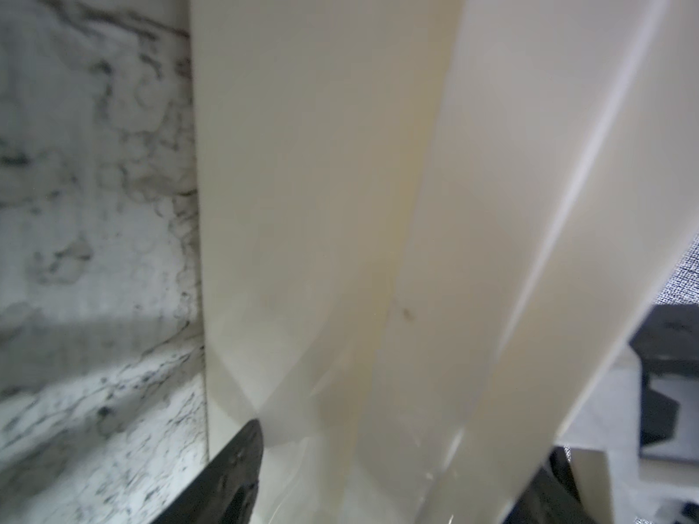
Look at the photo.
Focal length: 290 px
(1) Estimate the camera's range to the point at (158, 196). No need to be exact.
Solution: roughly 3 inches
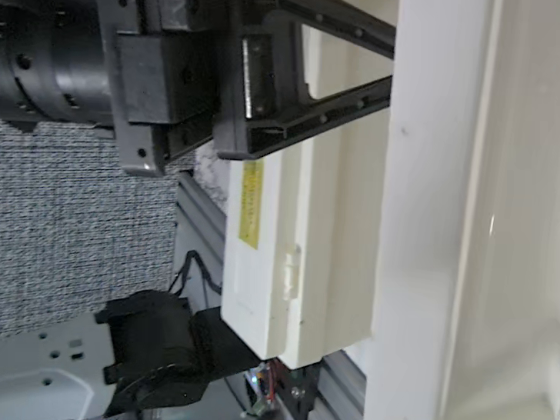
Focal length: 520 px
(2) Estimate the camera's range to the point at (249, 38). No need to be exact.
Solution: roughly 7 inches
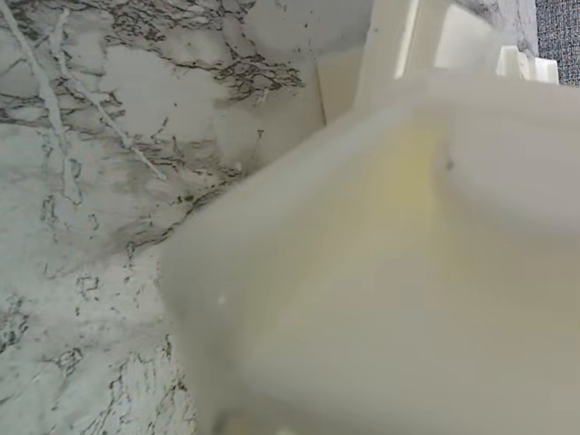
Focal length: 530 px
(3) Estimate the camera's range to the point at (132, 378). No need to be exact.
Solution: roughly 11 inches
